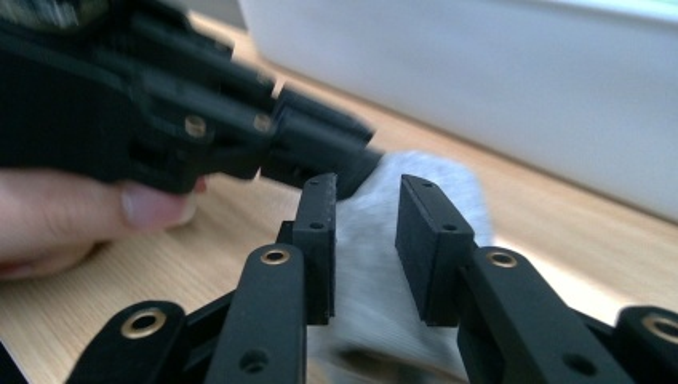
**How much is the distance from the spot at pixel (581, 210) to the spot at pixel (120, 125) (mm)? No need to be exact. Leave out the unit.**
174

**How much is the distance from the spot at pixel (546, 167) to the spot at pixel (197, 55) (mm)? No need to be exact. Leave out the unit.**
154

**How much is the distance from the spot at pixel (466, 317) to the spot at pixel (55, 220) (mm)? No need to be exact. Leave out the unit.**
108

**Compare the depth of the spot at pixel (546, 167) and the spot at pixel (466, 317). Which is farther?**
spot at pixel (546, 167)

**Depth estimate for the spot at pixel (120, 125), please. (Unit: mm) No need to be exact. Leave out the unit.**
84

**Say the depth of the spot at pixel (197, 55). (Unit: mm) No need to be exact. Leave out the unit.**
117

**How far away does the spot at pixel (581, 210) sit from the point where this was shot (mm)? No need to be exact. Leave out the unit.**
151

